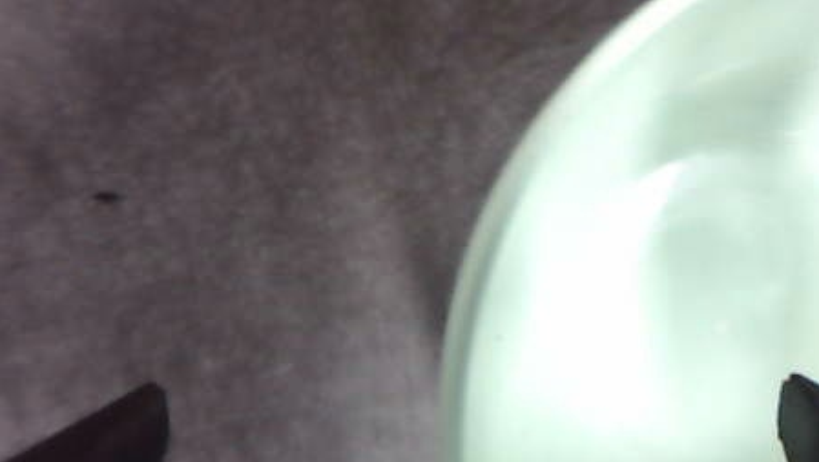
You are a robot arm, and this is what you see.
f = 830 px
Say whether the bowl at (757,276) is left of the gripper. nope
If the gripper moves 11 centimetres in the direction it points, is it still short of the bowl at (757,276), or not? nope
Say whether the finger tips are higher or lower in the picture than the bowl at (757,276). lower
